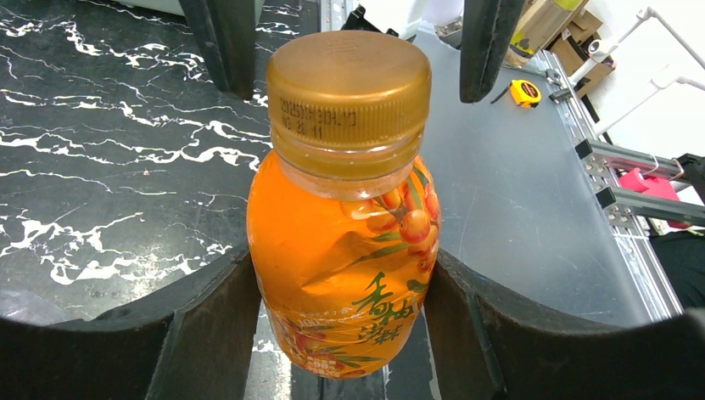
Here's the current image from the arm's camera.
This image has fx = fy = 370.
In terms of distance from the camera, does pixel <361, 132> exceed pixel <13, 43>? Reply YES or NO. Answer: NO
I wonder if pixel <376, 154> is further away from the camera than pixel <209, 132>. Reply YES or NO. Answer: NO
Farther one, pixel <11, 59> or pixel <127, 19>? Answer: pixel <127, 19>
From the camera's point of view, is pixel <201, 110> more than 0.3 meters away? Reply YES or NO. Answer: YES
